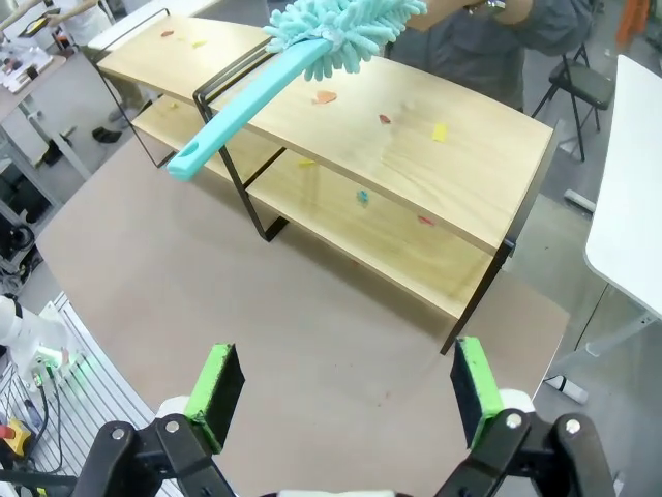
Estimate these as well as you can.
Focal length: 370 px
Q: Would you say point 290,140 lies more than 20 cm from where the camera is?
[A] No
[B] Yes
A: B
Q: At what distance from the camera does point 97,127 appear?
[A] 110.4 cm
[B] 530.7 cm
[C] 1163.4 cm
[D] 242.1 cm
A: D
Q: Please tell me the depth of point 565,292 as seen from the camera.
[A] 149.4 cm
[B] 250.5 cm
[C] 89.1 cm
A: A
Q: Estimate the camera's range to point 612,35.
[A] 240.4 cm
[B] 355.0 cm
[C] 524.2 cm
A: A
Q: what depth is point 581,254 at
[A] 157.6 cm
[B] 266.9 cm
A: A
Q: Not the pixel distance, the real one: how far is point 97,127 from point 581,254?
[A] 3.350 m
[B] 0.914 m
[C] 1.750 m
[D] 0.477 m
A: A
